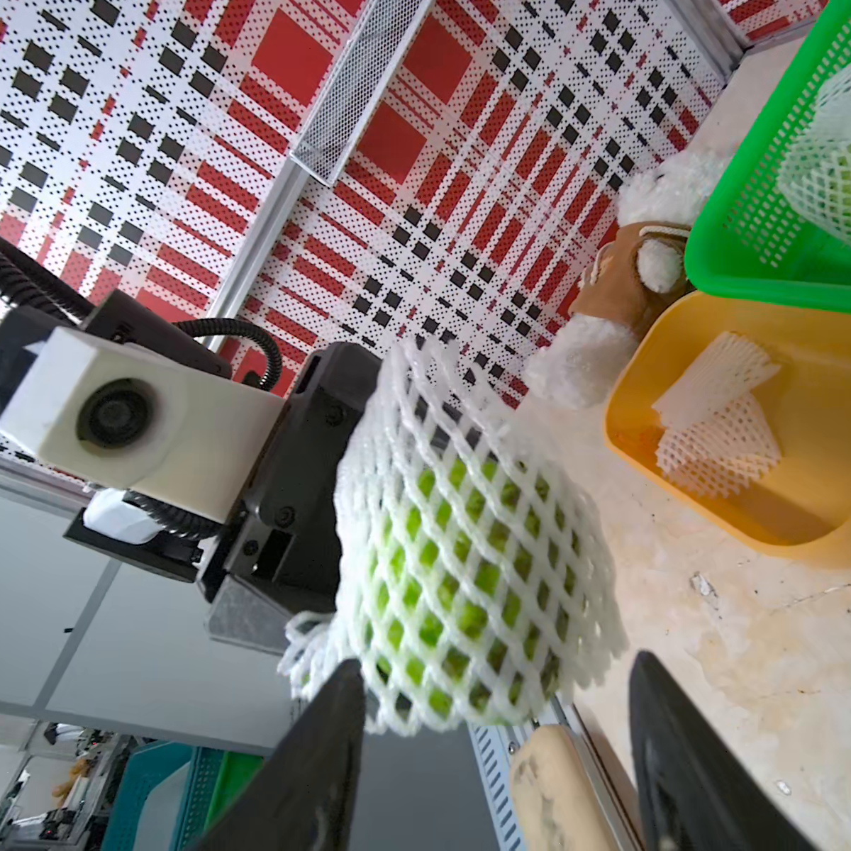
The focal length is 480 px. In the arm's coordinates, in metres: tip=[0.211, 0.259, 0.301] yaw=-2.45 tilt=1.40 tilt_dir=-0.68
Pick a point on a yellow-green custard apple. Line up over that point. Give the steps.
Yellow-green custard apple: at (450, 583)
Spot straight below the gripper: right of the picture
Gap right in the picture ≈ -0.009 m
Gap up in the picture ≈ 0.024 m
Picture right, in the arm's axes = (cos(yaw), sin(yaw)) = (cos(-2.45), sin(-2.45)) = (-0.770, -0.638)
Picture up, in the arm's axes = (-sin(yaw), cos(yaw)) = (0.638, -0.770)
Move = gap right × picture right + gap up × picture up = -0.009 × (-0.770, -0.638) + 0.024 × (0.638, -0.770) = (0.022, -0.013) m
New position = tip + move = (0.211, 0.259) + (0.022, -0.013) = (0.233, 0.246) m
Distance to move = √(0.022² + (-0.013)²) = 0.026 m
Already lined up (within 0.02 m)? 0.026 ≥ 0.02, so no
